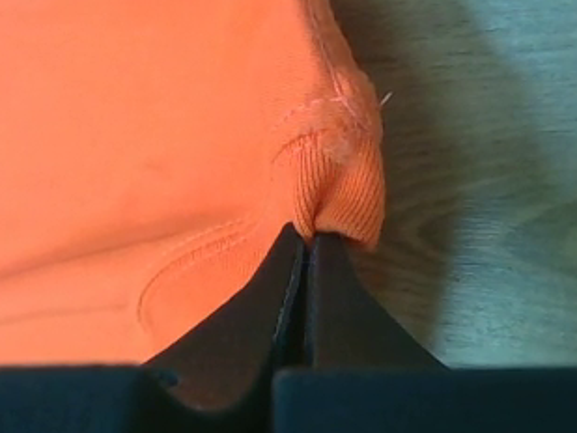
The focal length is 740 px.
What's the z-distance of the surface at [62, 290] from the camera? It's about 10 in away.
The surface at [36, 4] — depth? The camera is 10 in from the surface at [36, 4].
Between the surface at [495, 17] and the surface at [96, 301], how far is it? About 6 in apart.
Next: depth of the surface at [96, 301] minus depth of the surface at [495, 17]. Just about 3 in.
